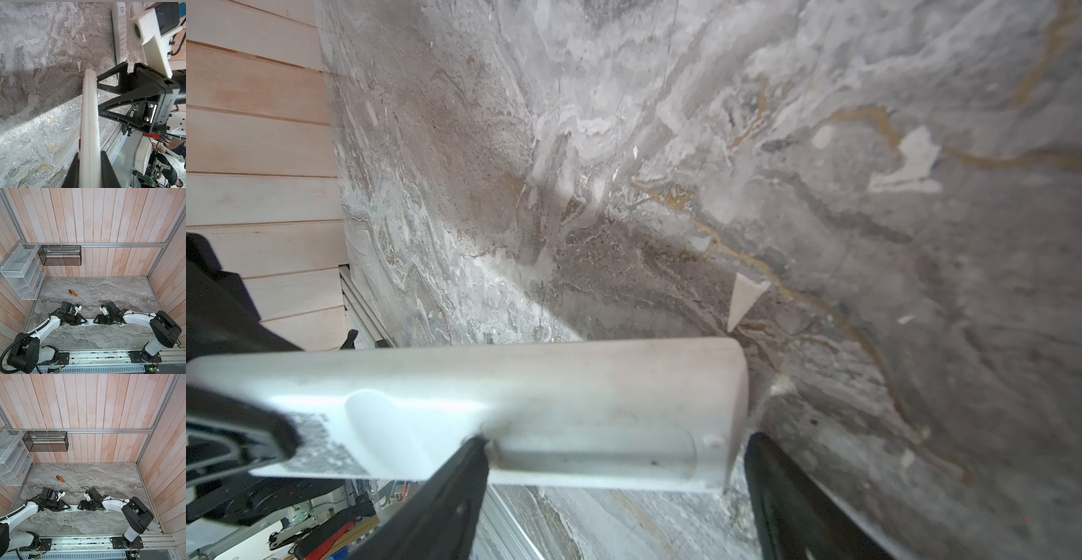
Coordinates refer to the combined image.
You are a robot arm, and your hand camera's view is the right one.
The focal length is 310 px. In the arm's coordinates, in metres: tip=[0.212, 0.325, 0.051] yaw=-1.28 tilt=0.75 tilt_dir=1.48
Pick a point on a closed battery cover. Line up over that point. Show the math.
Closed battery cover: pixel (593, 451)
Where the gripper would land: (611, 453)
Gap right in the image: about 0.001 m
Gap up in the image: about 0.008 m
Image right, in the arm's axes = (cos(yaw), sin(yaw)) = (cos(-1.28), sin(-1.28)) = (0.287, -0.958)
Image up, in the arm's axes = (-sin(yaw), cos(yaw)) = (0.958, 0.287)
Move = gap right * image right + gap up * image up = 0.001 * (0.287, -0.958) + 0.008 * (0.958, 0.287) = (0.008, 0.001) m
New position = tip + move = (0.212, 0.325) + (0.008, 0.001) = (0.220, 0.326) m
Length of the move = sqrt(0.008^2 + 0.001^2) = 0.008 m
Lined up to begin with (within 0.02 m)? 0.008 < 0.02, so yes
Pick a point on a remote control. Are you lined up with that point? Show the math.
Remote control: pixel (573, 387)
Where the gripper would land: (611, 453)
Gap right in the image: about -0.003 m
Gap up in the image: about 0.024 m
Image right, in the arm's axes = (cos(yaw), sin(yaw)) = (cos(-1.28), sin(-1.28)) = (0.287, -0.958)
Image up, in the arm's axes = (-sin(yaw), cos(yaw)) = (0.958, 0.287)
Move = gap right * image right + gap up * image up = -0.003 * (0.287, -0.958) + 0.024 * (0.958, 0.287) = (0.022, 0.010) m
New position = tip + move = (0.212, 0.325) + (0.022, 0.010) = (0.234, 0.335) m
Length of the move = sqrt(0.022^2 + 0.010^2) = 0.024 m
Lined up (within 0.02 m)? 0.024 >= 0.02, so no
